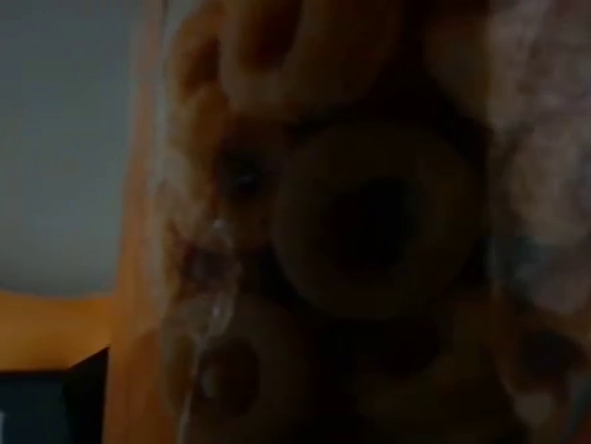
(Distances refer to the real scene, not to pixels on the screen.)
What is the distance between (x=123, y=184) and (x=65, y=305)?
10.5 centimetres

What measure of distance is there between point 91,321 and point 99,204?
97 millimetres

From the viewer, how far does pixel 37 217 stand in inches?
10.72

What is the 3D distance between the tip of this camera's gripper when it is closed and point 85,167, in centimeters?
24.5

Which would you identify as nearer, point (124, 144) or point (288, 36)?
point (288, 36)

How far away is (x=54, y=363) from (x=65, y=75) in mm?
222

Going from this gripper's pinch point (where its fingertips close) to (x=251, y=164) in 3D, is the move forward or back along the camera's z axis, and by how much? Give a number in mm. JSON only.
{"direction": "back", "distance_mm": 56}

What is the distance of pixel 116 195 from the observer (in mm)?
307

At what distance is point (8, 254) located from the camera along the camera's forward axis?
26.2cm

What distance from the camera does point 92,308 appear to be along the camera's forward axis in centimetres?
30.9

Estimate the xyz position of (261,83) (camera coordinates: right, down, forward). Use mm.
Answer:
(-5, -19, 53)

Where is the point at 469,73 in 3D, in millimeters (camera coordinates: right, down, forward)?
(22, -19, 53)

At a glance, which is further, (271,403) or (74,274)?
(74,274)

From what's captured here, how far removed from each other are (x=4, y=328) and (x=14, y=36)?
0.665 feet

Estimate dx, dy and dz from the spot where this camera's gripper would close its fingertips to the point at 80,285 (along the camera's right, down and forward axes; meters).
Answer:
(-0.170, 0.030, 0.190)

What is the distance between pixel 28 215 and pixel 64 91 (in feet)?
0.298

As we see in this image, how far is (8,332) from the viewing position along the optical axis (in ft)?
0.905

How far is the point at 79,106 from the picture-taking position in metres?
0.272

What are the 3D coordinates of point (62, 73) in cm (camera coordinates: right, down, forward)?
(-16.0, -10.2, 25.9)

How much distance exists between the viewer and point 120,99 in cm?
28.7

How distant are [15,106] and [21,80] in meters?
0.017

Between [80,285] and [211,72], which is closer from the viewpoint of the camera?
[211,72]

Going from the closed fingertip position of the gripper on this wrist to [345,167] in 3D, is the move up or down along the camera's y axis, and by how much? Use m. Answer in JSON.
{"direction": "up", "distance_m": 0.028}

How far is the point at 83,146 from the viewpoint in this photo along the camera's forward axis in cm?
28.1

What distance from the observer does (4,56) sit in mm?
236
